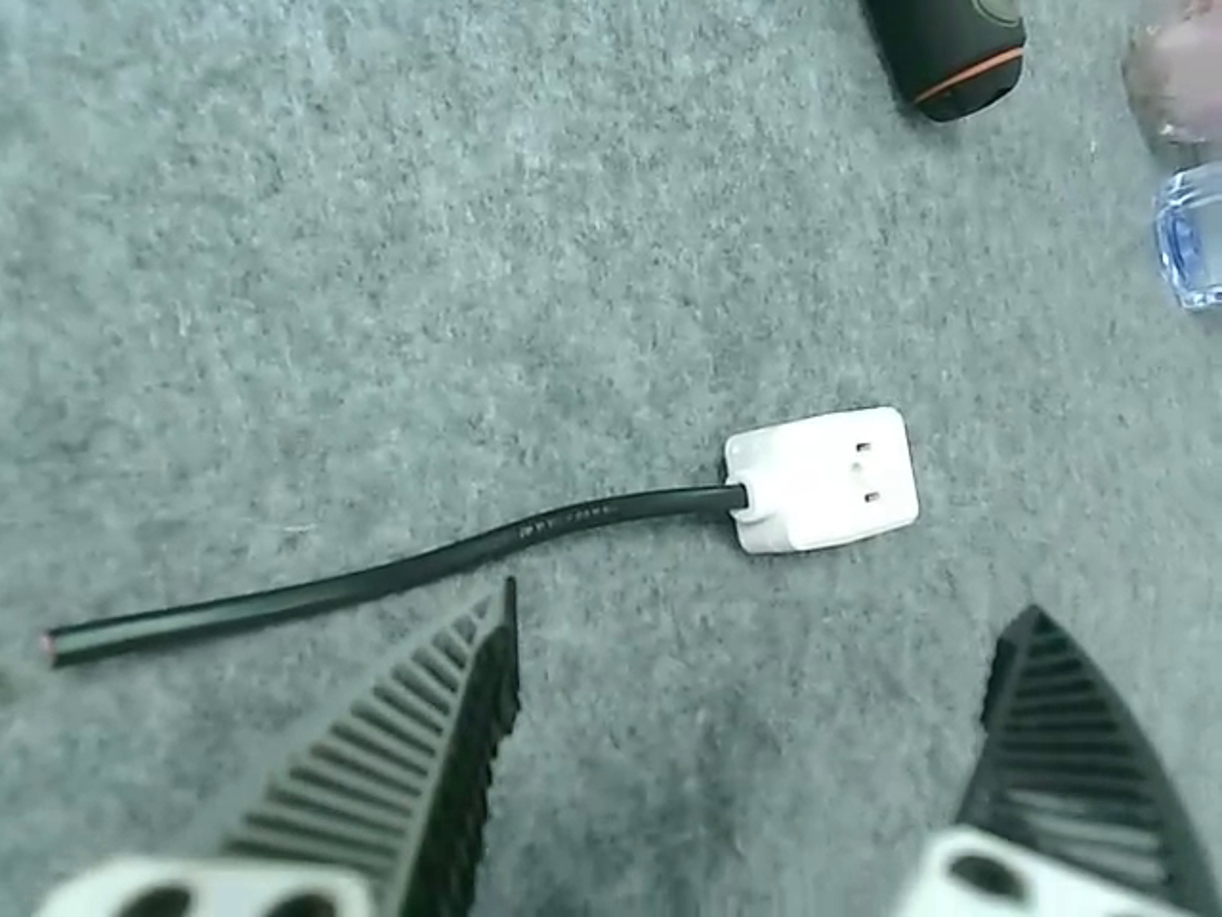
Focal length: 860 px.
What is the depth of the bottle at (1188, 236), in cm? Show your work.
Actual size ≈ 5.9 cm
Opposite edges: (1188, 170), (1188, 308)
Size in pixels = 308 - 170 = 138 px
Distance from the camera = focal length × actual size / size in pixels = 860 × 5.9 / 138 = 36.8 cm
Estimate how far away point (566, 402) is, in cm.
17.9
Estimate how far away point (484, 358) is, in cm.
16.9
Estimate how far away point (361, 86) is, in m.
0.16
